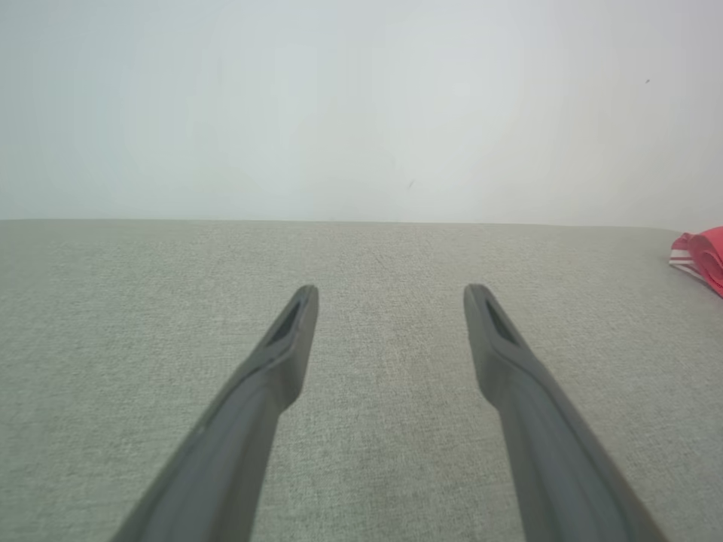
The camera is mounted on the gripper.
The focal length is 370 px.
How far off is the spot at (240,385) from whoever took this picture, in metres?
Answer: 0.075 m
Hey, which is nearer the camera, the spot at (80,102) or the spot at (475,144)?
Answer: the spot at (80,102)
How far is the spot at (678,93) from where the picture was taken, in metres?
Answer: 0.572 m
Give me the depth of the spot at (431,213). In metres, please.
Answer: 0.609 m
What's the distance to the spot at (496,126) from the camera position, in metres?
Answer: 0.555 m
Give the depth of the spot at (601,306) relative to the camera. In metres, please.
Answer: 0.299 m
